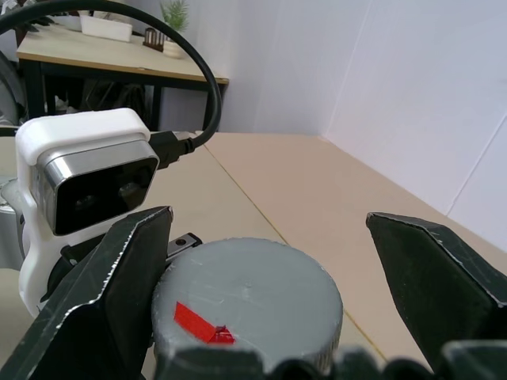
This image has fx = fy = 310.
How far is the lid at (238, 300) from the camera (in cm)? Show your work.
Physical span ≈ 4.7 cm
Edges: (157, 287), (342, 317)
Span in pixels = √((342 − 157)² + (317 − 287)²) = 187 px
Distance from the camera = focal length × physical span / span in pixels = 310 × 4.7 / 187 = 7.8 cm
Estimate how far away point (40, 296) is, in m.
0.144
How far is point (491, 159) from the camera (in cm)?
56.7
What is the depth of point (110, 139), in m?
0.122
